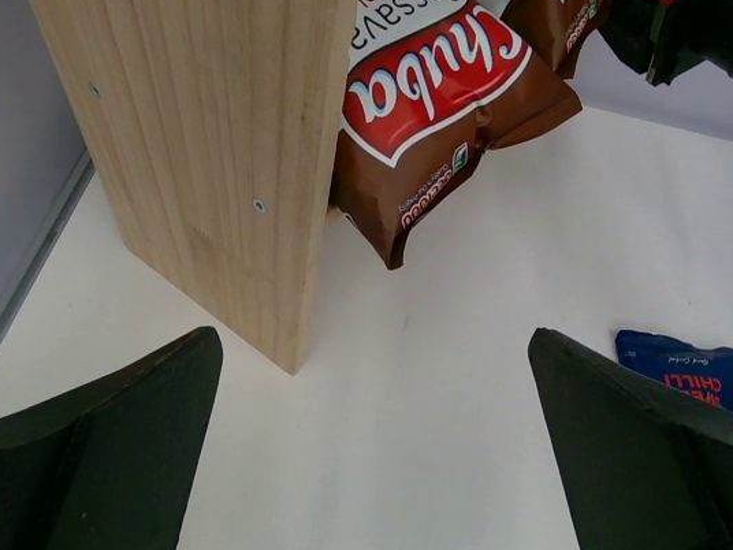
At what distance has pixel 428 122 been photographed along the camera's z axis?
0.273m

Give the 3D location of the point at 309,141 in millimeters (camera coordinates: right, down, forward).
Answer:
(-25, -59, 235)

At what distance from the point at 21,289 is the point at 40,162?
0.126m

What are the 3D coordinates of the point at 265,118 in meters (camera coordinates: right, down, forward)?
(-0.045, -0.070, 0.241)

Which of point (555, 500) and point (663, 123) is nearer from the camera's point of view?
point (555, 500)

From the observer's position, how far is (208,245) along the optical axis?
382 millimetres

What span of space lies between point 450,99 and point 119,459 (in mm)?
242

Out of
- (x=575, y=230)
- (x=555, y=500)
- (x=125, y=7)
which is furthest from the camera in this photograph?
(x=575, y=230)

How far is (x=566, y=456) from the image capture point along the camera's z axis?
12.2cm

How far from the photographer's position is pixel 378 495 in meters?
0.426

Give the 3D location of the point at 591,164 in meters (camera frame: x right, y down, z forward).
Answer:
(0.288, -0.141, 0.668)

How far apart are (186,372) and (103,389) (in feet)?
0.083

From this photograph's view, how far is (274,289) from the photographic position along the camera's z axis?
1.200 ft

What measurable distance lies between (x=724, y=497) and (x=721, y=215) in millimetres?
725

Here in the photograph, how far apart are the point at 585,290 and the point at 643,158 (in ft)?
0.828

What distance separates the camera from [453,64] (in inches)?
11.19

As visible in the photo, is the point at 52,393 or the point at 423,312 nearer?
the point at 52,393

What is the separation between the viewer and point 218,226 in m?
0.351

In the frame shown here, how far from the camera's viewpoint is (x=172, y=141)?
30.9 cm

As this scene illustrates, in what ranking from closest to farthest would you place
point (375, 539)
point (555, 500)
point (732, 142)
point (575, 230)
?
point (375, 539), point (555, 500), point (575, 230), point (732, 142)

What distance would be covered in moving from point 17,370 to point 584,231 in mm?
575

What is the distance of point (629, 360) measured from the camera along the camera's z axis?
515 mm

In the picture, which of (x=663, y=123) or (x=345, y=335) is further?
(x=663, y=123)
